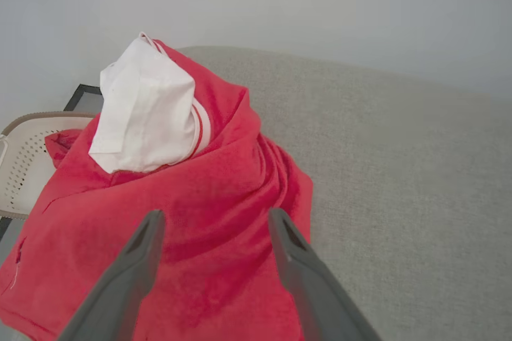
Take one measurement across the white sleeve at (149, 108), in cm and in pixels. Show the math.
Real span ≈ 11.2 cm
Endpoints: (96, 162), (186, 72)
Span in pixels = √((186 − 96)² + (162 − 72)²) = 127 px
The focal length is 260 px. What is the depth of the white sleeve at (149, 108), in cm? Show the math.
Distance from the camera = focal length × real span ÷ span in pixels = 260 × 11.2 ÷ 127 = 22.9 cm
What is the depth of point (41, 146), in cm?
63.7
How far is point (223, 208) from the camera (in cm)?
20.4
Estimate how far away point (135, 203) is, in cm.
20.5
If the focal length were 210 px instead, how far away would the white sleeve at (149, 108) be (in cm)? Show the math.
Distance from the camera = focal length × real span ÷ span in pixels = 210 × 11.2 ÷ 127 = 18.5 cm
